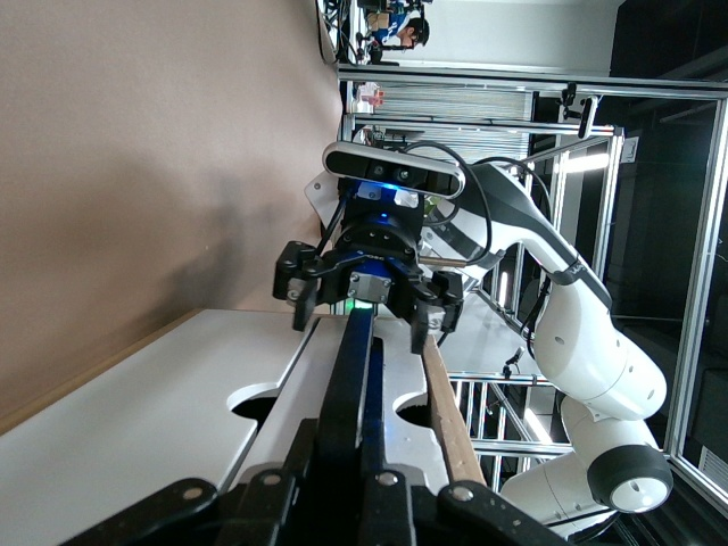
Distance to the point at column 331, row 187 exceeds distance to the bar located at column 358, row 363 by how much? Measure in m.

0.229 m.

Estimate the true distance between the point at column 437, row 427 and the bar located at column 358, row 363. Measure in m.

0.055 m.

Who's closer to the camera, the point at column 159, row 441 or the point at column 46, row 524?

The point at column 46, row 524.

